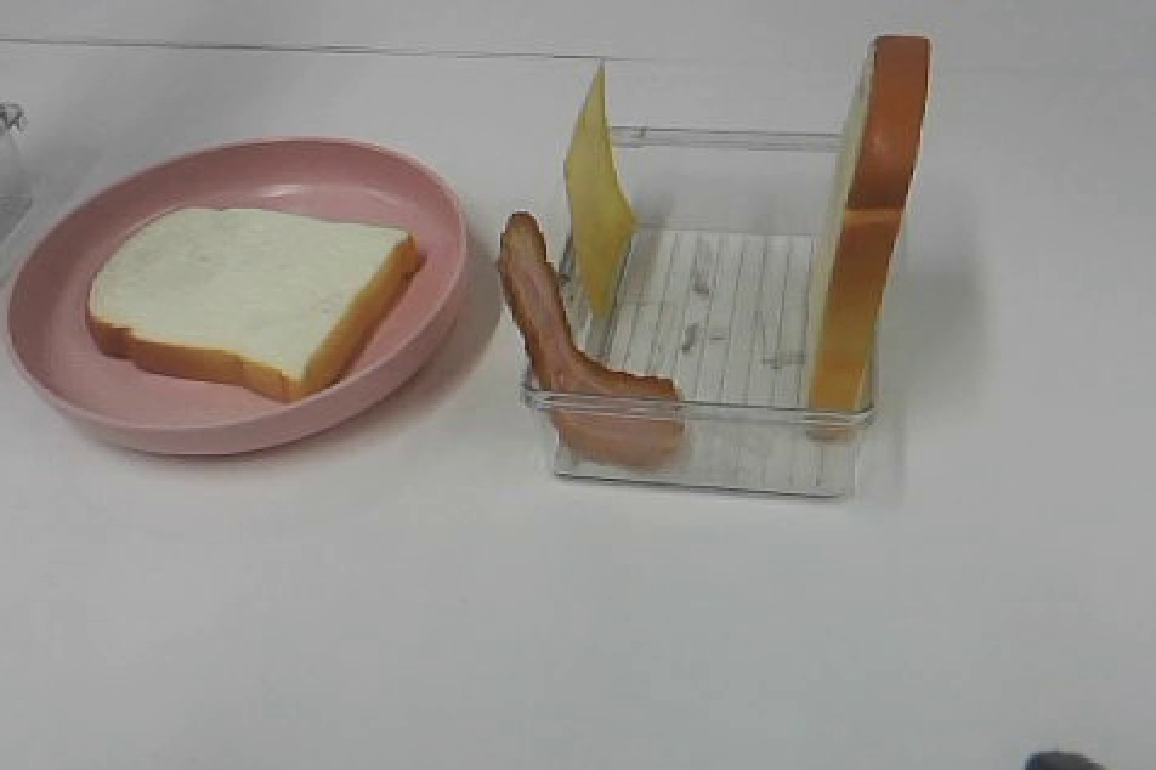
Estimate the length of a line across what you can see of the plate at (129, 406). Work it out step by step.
Real size ~ 20.3 cm
Edges: (10, 296), (462, 296)
Size in the image = 462 - 10 = 452 px
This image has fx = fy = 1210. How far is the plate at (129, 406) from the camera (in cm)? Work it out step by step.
Distance = focal length * real size / size in the image = 1210 * 20.3 / 452 = 54.3 cm
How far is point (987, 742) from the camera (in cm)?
40.2
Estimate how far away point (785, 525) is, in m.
0.47
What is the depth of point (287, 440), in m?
0.49
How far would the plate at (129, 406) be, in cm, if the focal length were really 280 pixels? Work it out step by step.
Distance = focal length * real size / size in the image = 280 * 20.3 / 452 = 12.6 cm
